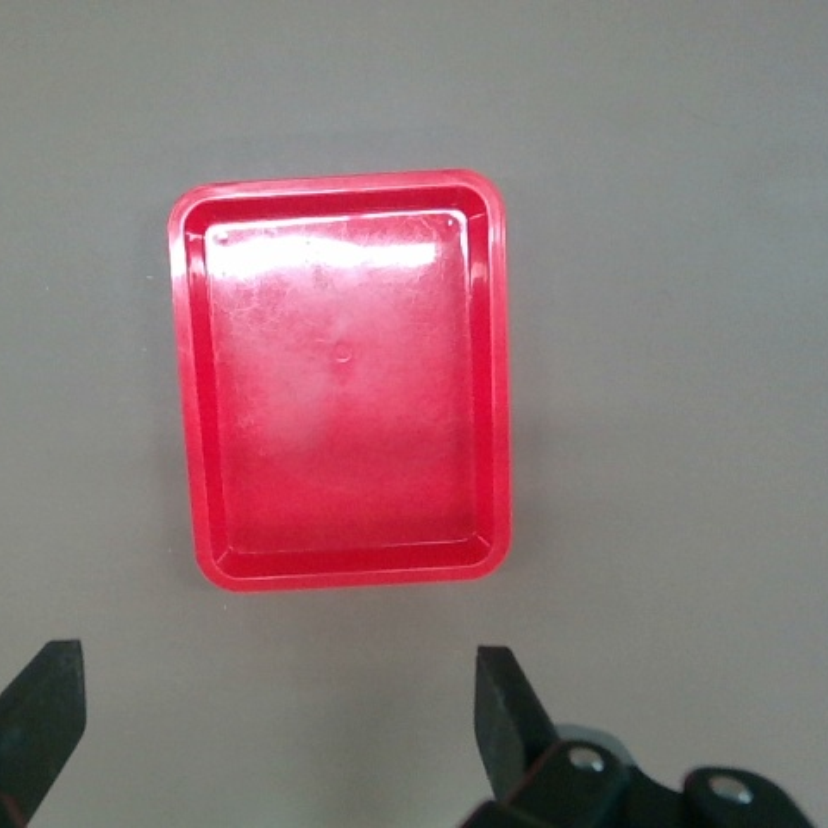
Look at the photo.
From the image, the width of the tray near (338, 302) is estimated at 26.5 cm.
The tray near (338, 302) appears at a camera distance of 55.8 cm.
